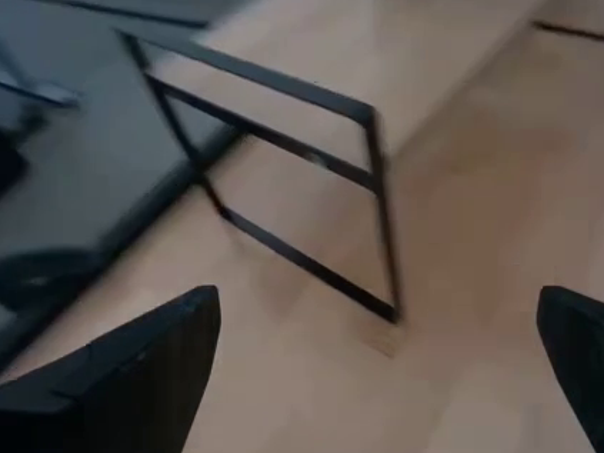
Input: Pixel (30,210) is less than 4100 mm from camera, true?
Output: yep
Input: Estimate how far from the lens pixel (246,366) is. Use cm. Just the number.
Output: 32.9
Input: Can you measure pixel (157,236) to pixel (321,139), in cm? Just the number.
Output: 24.9
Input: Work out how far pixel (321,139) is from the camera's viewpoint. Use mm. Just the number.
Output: 238
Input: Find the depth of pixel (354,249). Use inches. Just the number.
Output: 14.6
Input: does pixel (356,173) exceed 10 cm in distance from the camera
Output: yep
